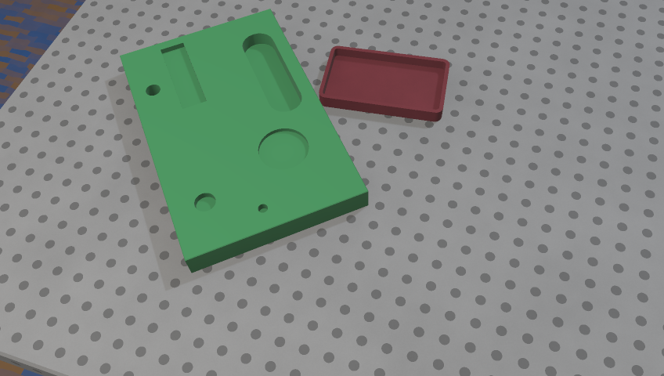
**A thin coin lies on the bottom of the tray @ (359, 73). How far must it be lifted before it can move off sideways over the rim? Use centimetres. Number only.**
0.8

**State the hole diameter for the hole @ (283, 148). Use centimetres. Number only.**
3.6

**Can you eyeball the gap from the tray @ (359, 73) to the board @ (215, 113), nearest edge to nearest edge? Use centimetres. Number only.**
0.4

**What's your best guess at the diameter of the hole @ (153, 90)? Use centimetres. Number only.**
1.1

